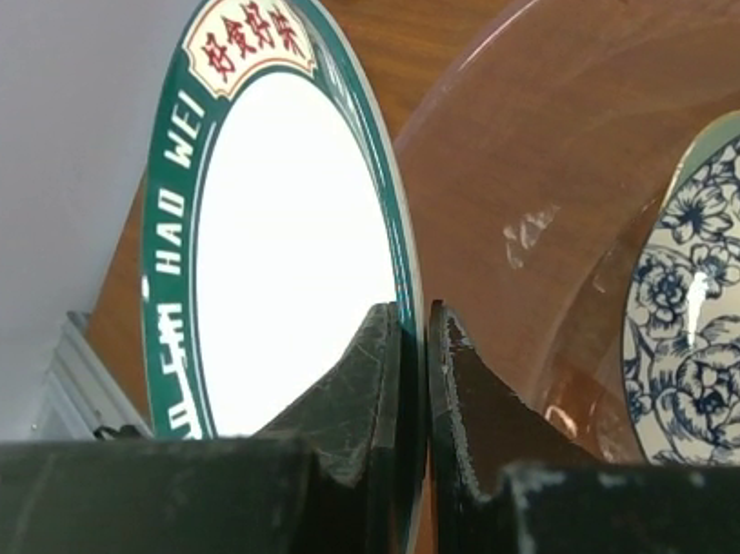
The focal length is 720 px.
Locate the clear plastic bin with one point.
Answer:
(630, 59)

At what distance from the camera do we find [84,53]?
0.73m

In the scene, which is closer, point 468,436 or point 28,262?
point 468,436

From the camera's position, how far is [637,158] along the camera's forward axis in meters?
0.39

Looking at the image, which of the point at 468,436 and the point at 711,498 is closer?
the point at 711,498

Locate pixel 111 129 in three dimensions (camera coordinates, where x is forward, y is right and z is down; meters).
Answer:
(0.781, -0.277, -0.159)

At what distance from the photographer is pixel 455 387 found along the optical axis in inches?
3.82

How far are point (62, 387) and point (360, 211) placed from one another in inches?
29.79

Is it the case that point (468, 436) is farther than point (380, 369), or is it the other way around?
point (380, 369)

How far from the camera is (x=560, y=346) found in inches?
16.08

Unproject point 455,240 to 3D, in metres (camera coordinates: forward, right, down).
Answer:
(0.365, 0.044, -0.019)

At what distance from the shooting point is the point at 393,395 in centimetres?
9.7

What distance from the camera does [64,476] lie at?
35 millimetres

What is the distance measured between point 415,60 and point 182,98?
30.0 cm

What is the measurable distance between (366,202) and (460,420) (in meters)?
0.10

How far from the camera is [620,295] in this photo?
38.3cm

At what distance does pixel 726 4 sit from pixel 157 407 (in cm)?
26.7

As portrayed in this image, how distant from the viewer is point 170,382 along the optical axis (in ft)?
0.95

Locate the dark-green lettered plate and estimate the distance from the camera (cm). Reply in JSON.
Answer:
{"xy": [273, 222], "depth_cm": 22.7}
